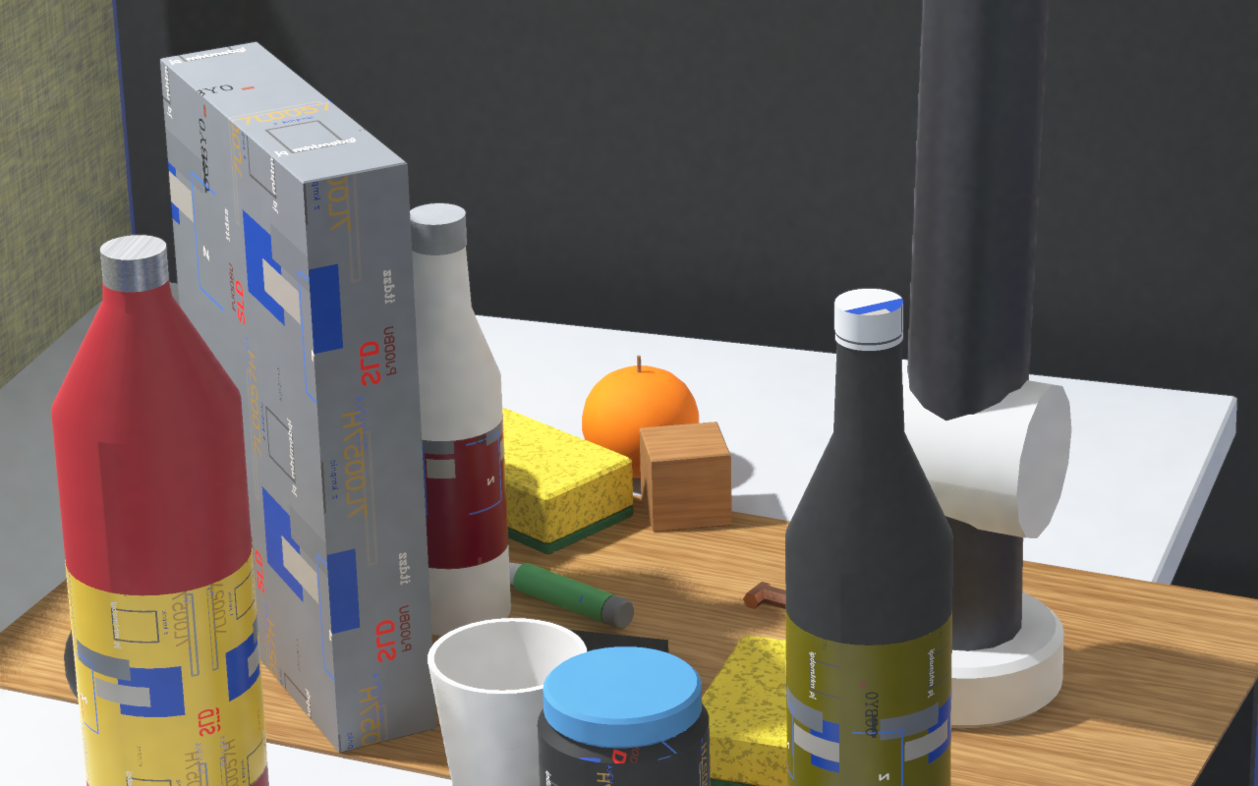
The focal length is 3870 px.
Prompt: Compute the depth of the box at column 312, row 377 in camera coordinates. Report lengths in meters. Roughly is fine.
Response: 1.9

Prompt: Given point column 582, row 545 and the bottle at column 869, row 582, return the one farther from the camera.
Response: point column 582, row 545

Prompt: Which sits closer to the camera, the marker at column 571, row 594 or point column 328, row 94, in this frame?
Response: marker at column 571, row 594

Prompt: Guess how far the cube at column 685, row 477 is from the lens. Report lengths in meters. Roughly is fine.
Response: 2.2

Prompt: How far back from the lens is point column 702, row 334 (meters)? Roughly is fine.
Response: 2.5

